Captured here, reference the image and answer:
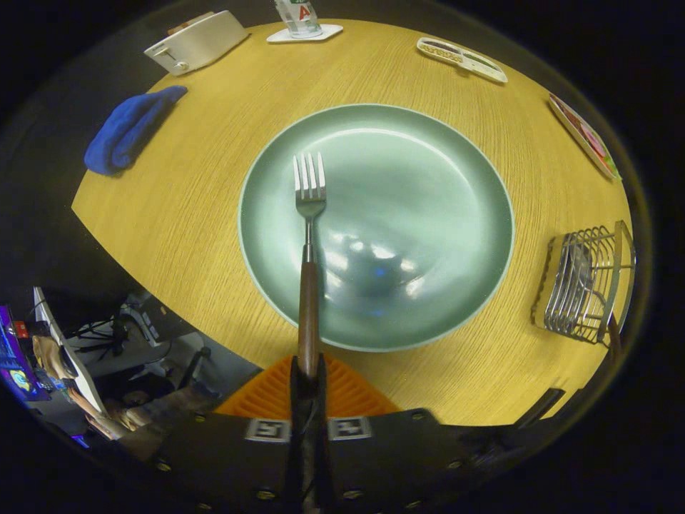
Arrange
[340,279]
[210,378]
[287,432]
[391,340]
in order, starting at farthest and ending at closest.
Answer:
[210,378], [340,279], [391,340], [287,432]

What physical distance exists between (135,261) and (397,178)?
293 mm

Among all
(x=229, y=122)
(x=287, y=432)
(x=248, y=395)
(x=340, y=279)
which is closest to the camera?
(x=287, y=432)

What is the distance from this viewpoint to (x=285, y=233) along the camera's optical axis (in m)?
0.175

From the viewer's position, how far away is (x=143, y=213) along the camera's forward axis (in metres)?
0.200

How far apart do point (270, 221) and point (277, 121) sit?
5.39 inches

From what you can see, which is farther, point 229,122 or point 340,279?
point 229,122

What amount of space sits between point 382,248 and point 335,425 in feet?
0.448

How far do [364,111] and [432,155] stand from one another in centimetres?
7.3

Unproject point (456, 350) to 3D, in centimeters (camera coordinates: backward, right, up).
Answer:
(-16.6, 10.0, -8.7)

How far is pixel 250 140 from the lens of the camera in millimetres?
200

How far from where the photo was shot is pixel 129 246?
196 mm

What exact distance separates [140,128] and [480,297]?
445mm

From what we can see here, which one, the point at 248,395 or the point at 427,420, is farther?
the point at 248,395

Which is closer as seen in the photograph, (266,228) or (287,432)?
(287,432)

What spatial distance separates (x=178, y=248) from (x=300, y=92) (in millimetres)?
242

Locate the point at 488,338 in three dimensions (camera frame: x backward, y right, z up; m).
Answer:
(-0.164, 0.132, -0.077)

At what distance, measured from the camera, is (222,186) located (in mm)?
195

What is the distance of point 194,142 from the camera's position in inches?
8.17

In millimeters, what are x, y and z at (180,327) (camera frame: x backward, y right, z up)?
(-691, -599, -305)

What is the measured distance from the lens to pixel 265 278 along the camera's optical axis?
0.524 feet

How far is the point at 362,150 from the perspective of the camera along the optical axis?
0.595ft

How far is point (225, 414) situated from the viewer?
0.060 m
